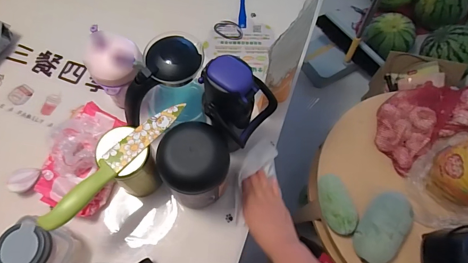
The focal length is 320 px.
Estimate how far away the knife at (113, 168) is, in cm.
47.0
